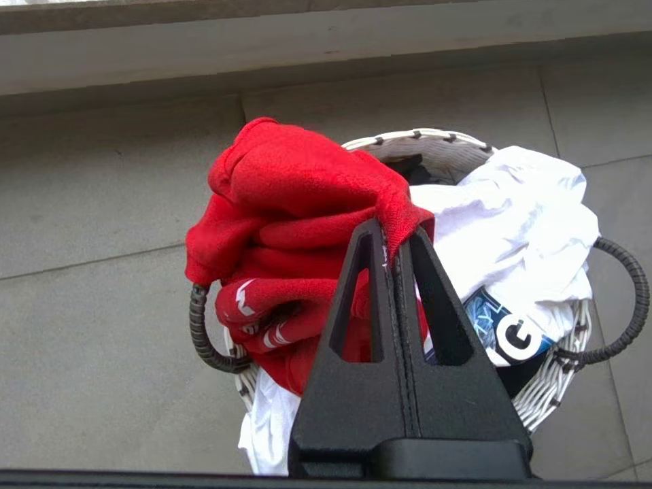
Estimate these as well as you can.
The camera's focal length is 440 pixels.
The distance from the camera to the spot at x=116, y=237 exceeds that to the spot at x=483, y=217 by 259mm.
Measured point to point, the spot at x=230, y=456 and the spot at x=116, y=237 are 402mm apart.
From where the picture was taken, the spot at x=488, y=311 is about 453mm away.
Between the spot at x=254, y=351 and the spot at x=488, y=311, the distance is 248mm.
From the spot at x=483, y=217 to the spot at x=572, y=392 it is 598mm.
Of the two, the spot at x=230, y=456 and the spot at x=572, y=392, the farther is the spot at x=572, y=392.
Comparing how far the spot at x=268, y=111 and the spot at x=254, y=351 are from the camera, the farther is the spot at x=268, y=111.
